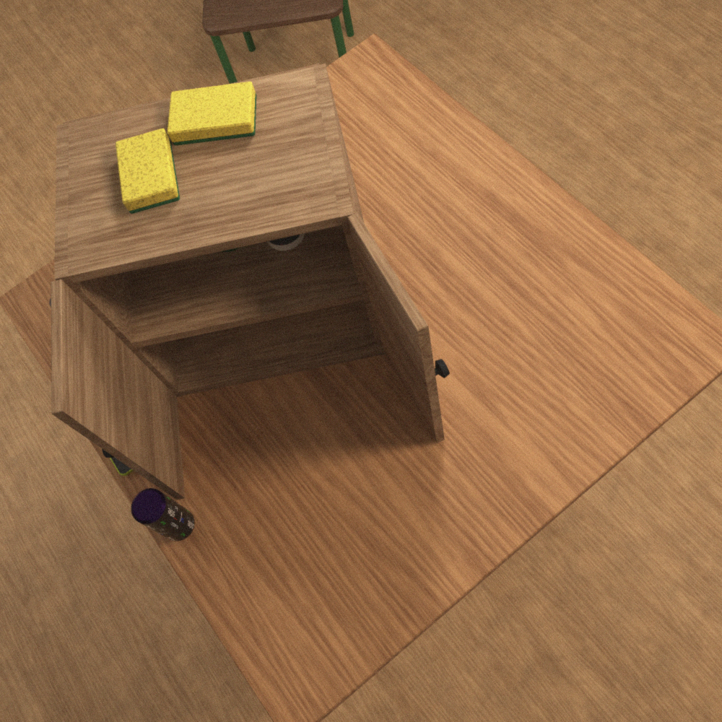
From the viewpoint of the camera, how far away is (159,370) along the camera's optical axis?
1.257 meters

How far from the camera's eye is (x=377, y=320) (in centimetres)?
118.8

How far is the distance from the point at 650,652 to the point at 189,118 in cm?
166.9

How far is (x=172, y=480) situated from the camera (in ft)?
4.024

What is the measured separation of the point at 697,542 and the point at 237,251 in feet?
4.867

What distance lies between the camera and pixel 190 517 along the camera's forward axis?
48.41 inches

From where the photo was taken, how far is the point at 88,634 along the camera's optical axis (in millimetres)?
2140

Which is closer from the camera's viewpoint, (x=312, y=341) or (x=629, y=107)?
(x=312, y=341)

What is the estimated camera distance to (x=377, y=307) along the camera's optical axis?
3.619ft

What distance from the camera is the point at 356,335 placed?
132.7 centimetres

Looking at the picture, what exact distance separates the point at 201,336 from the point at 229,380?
0.107 metres

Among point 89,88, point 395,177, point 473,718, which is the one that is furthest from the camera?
point 89,88

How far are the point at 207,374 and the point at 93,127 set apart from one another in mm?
448

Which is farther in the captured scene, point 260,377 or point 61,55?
point 61,55

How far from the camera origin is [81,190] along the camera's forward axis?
1.030m

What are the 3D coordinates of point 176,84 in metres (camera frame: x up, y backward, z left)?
(1.046, -2.942, 0.699)

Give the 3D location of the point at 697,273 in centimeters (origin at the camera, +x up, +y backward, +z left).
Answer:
(26.2, -232.0, -100.6)
